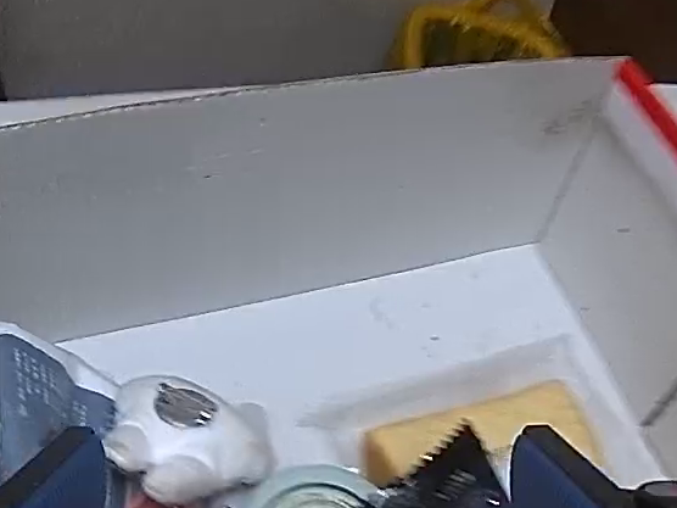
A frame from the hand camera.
If the blue-grey pouch at (34, 378) stays put and the white figurine at (186, 439) is nudged sideways toward it, is the white figurine at (186, 439) nudged right or left? -> Left
If you cropped inward from the left edge of this photo, which would be cut off first, the blue-grey pouch at (34, 378) or the white figurine at (186, 439)? -> The blue-grey pouch
